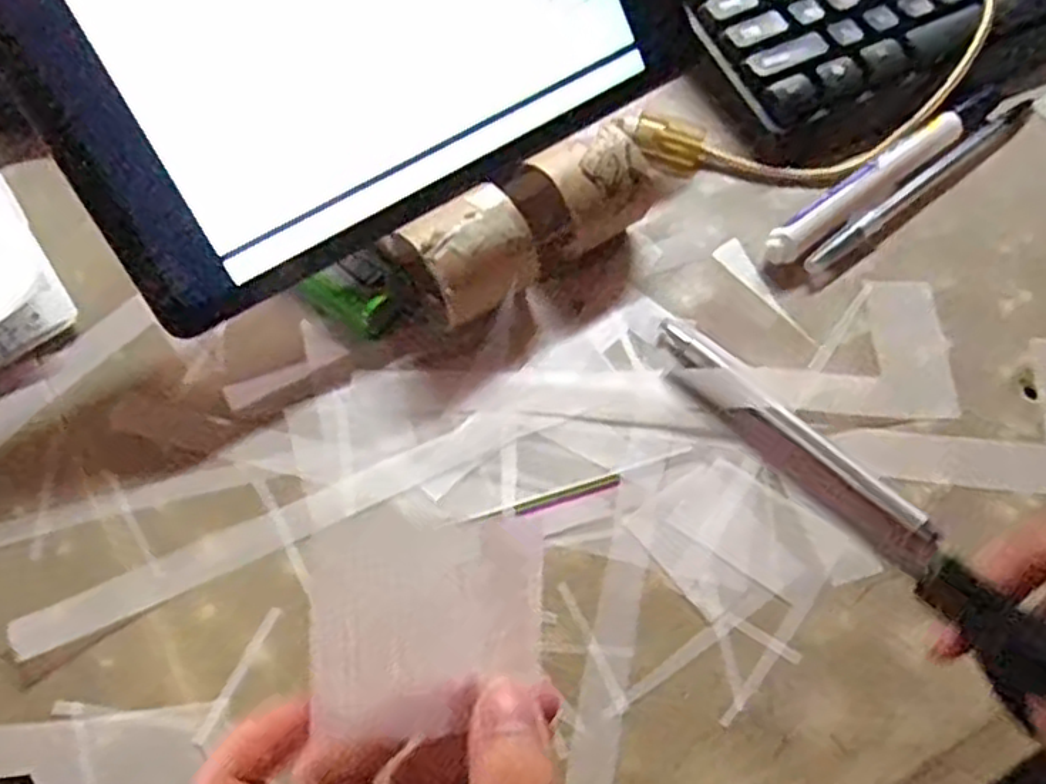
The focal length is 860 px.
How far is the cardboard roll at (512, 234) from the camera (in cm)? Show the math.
Edges: (403, 293), (646, 161)
Physical size across the view ~ 11.2 cm
Size in pixels = sqrt((646 - 403)**2 + (293 - 161)**2) = 277 px
Depth = focal length * physical size / size in pixels = 860 * 11.2 / 277 = 34.8 cm
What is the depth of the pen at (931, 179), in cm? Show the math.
Edges: (809, 275), (1032, 106)
Physical size across the view ~ 12.3 cm
Size in pixels = sqrt((1032 - 809)**2 + (275 - 106)**2) = 280 px
Depth = focal length * physical size / size in pixels = 860 * 12.3 / 280 = 37.8 cm
